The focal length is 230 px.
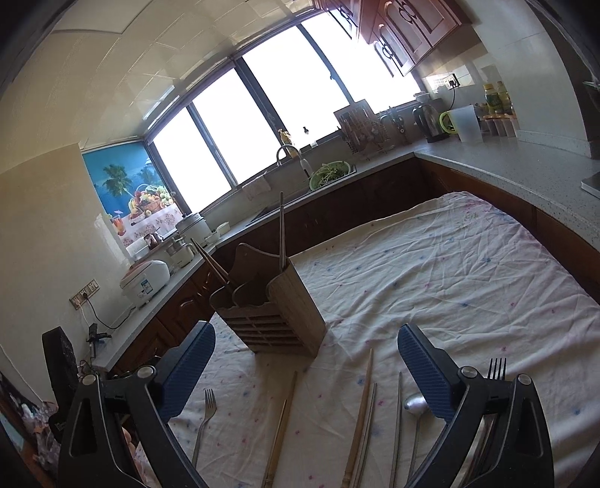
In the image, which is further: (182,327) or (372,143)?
(372,143)

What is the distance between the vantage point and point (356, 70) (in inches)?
56.35

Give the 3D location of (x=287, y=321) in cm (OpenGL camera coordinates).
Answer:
(-2.3, -8.5, -30.3)

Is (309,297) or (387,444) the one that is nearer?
(387,444)

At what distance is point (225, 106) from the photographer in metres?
1.77

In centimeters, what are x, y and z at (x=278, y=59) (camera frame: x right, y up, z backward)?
(-23.8, 176.1, -148.2)

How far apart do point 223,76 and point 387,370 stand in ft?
8.13

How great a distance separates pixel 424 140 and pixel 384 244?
1183 mm

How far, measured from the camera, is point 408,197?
1189 mm

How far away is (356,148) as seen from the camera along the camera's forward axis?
1.46m

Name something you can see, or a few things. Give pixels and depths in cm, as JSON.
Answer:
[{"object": "fork", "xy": [204, 420], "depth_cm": 29.2}, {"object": "green bowl", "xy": [330, 173], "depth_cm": 147.7}, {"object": "slatted wooden utensil holder", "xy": [270, 312], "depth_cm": 30.4}, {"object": "spoon", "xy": [414, 407], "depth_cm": 18.5}]

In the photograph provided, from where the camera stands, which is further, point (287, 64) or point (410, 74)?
point (287, 64)

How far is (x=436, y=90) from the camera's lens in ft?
4.03

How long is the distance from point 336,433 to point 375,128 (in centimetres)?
163.9

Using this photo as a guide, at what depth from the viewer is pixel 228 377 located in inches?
14.73

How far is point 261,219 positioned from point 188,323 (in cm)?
78.2

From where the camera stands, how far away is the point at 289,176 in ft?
5.90

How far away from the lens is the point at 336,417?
22.3cm
